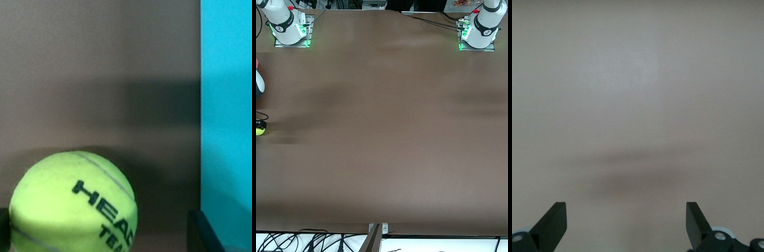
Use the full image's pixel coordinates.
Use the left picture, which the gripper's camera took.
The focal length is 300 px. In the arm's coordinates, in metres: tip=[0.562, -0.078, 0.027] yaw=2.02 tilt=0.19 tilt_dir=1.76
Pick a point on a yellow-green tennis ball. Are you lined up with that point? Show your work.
Yellow-green tennis ball: pixel (73, 219)
Spot straight below the gripper: (100, 217)
Gap right in the picture ≈ -0.015 m
Gap up in the picture ≈ 0.015 m
Picture right, in the arm's axes = (cos(yaw), sin(yaw)) = (cos(2.02), sin(2.02)) = (-0.434, 0.901)
Picture up, in the arm's axes = (-sin(yaw), cos(yaw)) = (-0.901, -0.434)
Move = gap right * picture right + gap up * picture up = -0.015 * (-0.434, 0.901) + 0.015 * (-0.901, -0.434) = (-0.007, -0.020) m
Target = tip + move = (0.562, -0.078) + (-0.007, -0.020) = (0.555, -0.098) m
Length of the move = sqrt((-0.007)^2 + (-0.020)^2) = 0.021 m
Lined up (within 0.02 m)? 0.021 >= 0.02, so no
